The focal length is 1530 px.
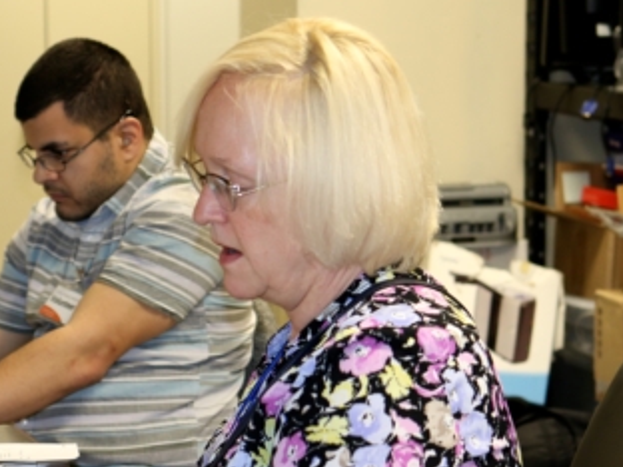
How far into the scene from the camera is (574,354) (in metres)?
3.58

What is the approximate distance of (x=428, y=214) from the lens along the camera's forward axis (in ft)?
4.61

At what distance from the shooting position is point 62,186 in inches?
95.6

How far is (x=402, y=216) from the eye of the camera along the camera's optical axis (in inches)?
53.6

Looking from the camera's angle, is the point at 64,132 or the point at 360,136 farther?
the point at 64,132

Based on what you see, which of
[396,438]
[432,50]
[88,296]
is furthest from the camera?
[432,50]

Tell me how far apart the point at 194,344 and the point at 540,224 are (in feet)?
5.48

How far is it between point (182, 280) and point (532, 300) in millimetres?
1383

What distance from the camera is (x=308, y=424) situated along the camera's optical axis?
4.14 feet

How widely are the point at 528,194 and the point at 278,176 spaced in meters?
2.58

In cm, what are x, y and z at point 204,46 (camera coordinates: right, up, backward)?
(-34, 60, -492)

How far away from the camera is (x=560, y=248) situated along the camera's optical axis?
3828 mm

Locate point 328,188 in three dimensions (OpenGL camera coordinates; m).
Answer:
(0.01, 0.04, -1.34)

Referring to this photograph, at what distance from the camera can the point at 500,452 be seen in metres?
1.32

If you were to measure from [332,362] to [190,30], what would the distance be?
370cm

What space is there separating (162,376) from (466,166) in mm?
1633

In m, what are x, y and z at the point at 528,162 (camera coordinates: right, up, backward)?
(0.53, 0.18, -3.86)

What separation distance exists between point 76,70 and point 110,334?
444mm

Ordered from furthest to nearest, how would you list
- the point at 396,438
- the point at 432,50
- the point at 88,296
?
the point at 432,50 > the point at 88,296 > the point at 396,438

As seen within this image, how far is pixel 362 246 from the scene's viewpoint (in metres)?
1.35

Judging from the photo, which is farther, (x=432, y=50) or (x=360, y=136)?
(x=432, y=50)

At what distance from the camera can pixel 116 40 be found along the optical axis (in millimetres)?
4805

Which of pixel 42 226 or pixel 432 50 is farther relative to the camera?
pixel 432 50
